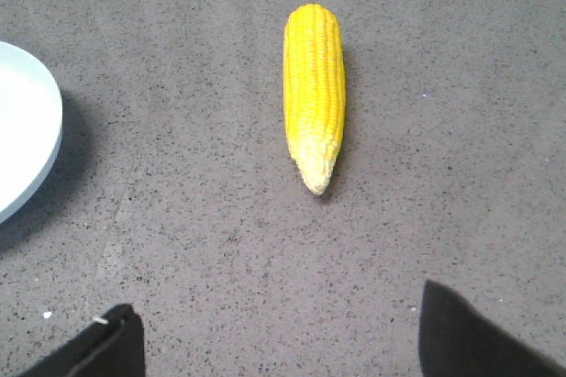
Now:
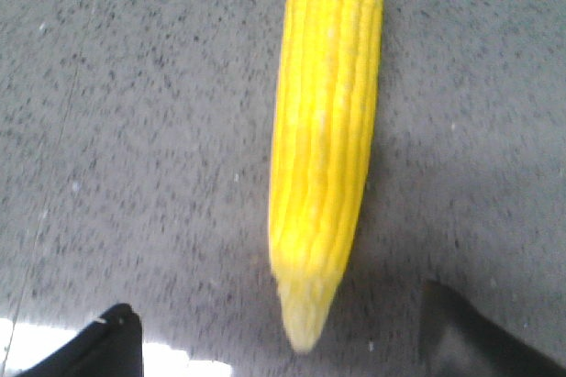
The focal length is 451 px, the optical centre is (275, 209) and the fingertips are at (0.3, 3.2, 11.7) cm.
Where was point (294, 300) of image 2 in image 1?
[307, 157]
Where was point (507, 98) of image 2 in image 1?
[432, 80]
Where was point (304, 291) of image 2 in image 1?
[313, 149]
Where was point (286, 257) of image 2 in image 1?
[299, 133]
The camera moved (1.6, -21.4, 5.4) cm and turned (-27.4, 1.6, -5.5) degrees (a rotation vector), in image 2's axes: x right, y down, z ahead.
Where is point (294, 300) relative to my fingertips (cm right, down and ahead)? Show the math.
Same point in image 1: (307, 157)
Lens distortion: small
Corrected for the turn = (307, 157) rotated by (27.4, -1.6, 5.5) degrees = (317, -90)
Parallax in y = -90 - 300 = -390 px
Pixels from centre = -90 - 209 = -299 px
Depth = (focal length * move down - pixels from centre * move ahead) / parallax = (451 * (-21.4) - (-299) * 5.4) / (-390) = (-9651.4 - (-1614.6)) / (-390) = -8036.8 / (-390) = 20.6 cm
Right of the camera = (x - centre x) * depth / focal length = (294 - 275) * 20.6 / 451 = 0.9 cm
Down from the camera = (y - centre y) * depth / focal length = (300 - 209) * 20.6 / 451 = 4.2 cm
Offset = (right, down, depth) - fingertips = (0.9, 4.2, 20.6) - (0.3, 3.2, 11.7) = (0.6, 1.0, 8.9) cm
Between the fingers? no
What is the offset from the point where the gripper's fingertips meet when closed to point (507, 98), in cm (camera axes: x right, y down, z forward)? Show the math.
Same point in image 1: (432, 80)
Lens distortion: small
Corrected for the turn = (432, 80) rotated by (27.4, -1.6, 5.5) degrees = (491, -189)
Parallax in y = -189 - 98 = -287 px
Pixels from centre = -189 - 209 = -398 px
Depth = (focal length * move down - pixels from centre * move ahead) / parallax = (451 * (-21.4) - (-398) * 5.4) / (-287) = (-9651.4 - (-2149.2)) / (-287) = -7502.2 / (-287) = 26.1 cm
Right of the camera = (x - centre x) * depth / focal length = (507 - 275) * 26.1 / 451 = 13.4 cm
Down from the camera = (y - centre y) * depth / focal length = (98 - 209) * 26.1 / 451 = -6.4 cm
Offset = (right, down, depth) - fingertips = (13.4, -6.4, 26.1) - (0.3, 3.2, 11.7) = (13.1, -9.6, 14.4) cm
Between the fingers? no
